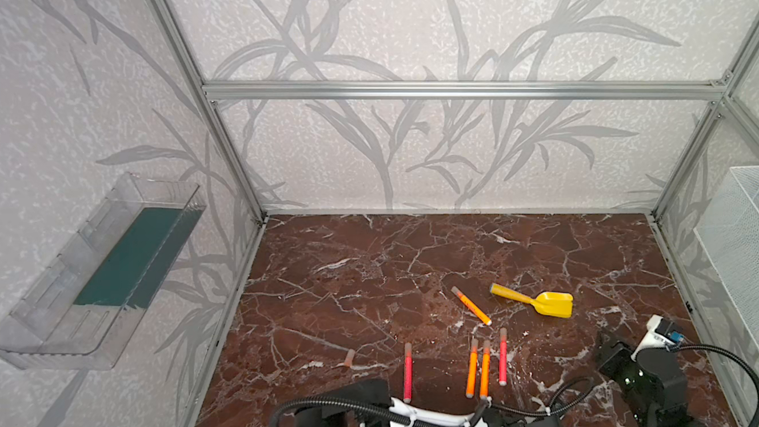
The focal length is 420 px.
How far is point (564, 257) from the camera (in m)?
1.142
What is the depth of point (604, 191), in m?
1.241
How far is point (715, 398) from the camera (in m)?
0.894
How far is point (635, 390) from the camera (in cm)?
64.8
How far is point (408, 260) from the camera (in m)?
1.131
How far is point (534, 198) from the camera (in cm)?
125.7
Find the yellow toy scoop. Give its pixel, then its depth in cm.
(551, 303), 103.5 cm
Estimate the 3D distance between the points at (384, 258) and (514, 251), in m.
0.354
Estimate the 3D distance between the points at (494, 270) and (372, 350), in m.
0.375
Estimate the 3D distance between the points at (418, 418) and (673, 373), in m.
0.375
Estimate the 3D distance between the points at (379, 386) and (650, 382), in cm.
40.3
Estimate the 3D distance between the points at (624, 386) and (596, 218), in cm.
63.8
